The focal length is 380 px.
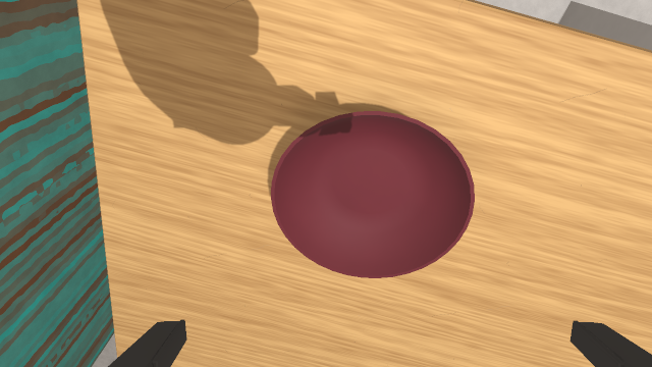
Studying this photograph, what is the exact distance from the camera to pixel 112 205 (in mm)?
395

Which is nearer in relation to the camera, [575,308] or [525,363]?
[575,308]

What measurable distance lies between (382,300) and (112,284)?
1.059ft

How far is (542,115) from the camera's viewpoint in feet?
0.968

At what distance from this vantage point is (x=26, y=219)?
66.0 centimetres

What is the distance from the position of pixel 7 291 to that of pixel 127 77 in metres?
0.581

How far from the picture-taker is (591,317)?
401 mm

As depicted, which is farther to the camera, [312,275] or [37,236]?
[37,236]

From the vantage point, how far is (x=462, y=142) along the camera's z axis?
314mm

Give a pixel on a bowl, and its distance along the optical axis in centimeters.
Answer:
(372, 194), 34.6 centimeters

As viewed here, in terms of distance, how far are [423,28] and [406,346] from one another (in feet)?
1.181

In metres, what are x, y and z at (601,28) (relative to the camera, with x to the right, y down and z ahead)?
(0.647, -0.365, 0.900)

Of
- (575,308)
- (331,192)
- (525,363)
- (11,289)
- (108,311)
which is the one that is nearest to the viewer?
(331,192)

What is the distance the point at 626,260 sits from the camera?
358 millimetres

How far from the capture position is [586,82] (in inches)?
10.97

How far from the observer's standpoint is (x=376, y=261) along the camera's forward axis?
0.358 meters

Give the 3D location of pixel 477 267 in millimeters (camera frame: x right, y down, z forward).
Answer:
(151, 84, 383)
